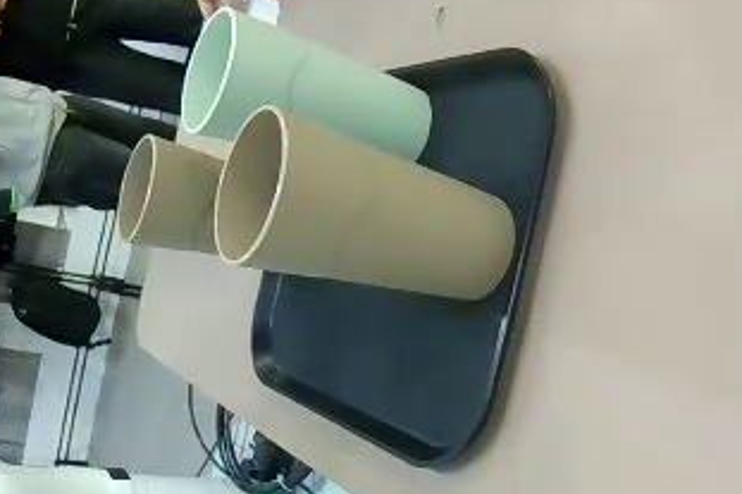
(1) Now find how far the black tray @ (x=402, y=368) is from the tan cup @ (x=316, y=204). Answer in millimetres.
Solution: Estimated: 186mm.
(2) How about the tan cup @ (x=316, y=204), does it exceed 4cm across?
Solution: yes
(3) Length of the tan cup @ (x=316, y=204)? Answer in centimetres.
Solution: Probably 17.2cm.
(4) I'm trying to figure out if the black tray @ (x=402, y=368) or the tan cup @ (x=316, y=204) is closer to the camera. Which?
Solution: The tan cup is nearer the lens.
